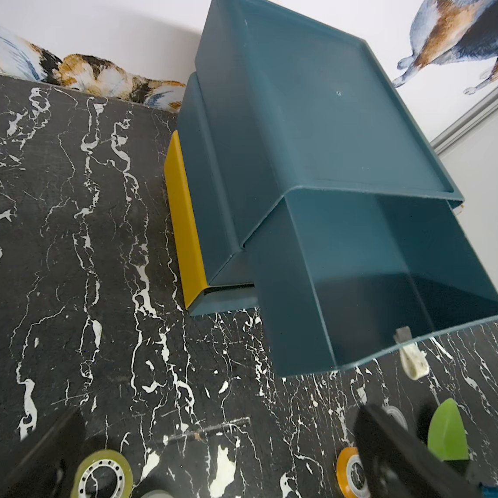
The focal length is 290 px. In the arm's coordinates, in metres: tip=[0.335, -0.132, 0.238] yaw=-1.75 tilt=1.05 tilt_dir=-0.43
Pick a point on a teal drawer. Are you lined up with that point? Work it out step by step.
Teal drawer: at (380, 271)
Where the gripper would land, going straight down: (127, 432)
Gap right in the picture ≈ 0.189 m
Gap up in the picture ≈ 0.120 m
Picture right, in the arm's axes = (cos(yaw), sin(yaw)) = (cos(-1.75), sin(-1.75)) = (-0.178, -0.984)
Picture up, in the arm's axes = (-sin(yaw), cos(yaw)) = (0.984, -0.178)
Move = gap right × picture right + gap up × picture up = 0.189 × (-0.178, -0.984) + 0.120 × (0.984, -0.178) = (0.084, -0.207) m
Target = tip + move = (0.335, -0.132) + (0.084, -0.207) = (0.419, -0.339) m
Length of the move = √(0.084² + (-0.207)²) = 0.223 m
Lined up (within 0.02 m)? 0.223 ≥ 0.02, so no
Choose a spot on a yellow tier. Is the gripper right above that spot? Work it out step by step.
Yellow tier: at (184, 217)
Where the gripper would land, going straight down: (127, 432)
Gap right in the picture ≈ 0.024 m
Gap up in the picture ≈ 0.198 m
Picture right, in the arm's axes = (cos(yaw), sin(yaw)) = (cos(-1.75), sin(-1.75)) = (-0.178, -0.984)
Picture up, in the arm's axes = (-sin(yaw), cos(yaw)) = (0.984, -0.178)
Move = gap right × picture right + gap up × picture up = 0.024 × (-0.178, -0.984) + 0.198 × (0.984, -0.178) = (0.191, -0.059) m
Target = tip + move = (0.335, -0.132) + (0.191, -0.059) = (0.526, -0.191) m
Length of the move = √(0.191² + (-0.059)²) = 0.200 m
Lined up (within 0.02 m)? 0.200 ≥ 0.02, so no
